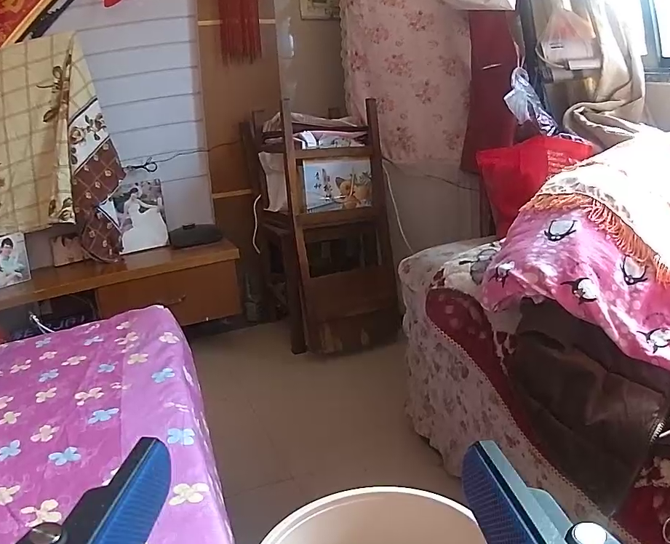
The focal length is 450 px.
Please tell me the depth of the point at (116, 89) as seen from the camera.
In this image, the depth of the point at (116, 89) is roughly 5.2 feet.

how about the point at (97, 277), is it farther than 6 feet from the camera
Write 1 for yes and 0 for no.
0

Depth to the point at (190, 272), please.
By my estimate, the point at (190, 272) is 5.2 feet from the camera.

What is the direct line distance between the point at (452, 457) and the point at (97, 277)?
The direct distance between the point at (452, 457) and the point at (97, 277) works out to 4.3 feet.

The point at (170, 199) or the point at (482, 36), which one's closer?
Between the point at (482, 36) and the point at (170, 199), the one closer to the camera is the point at (482, 36).

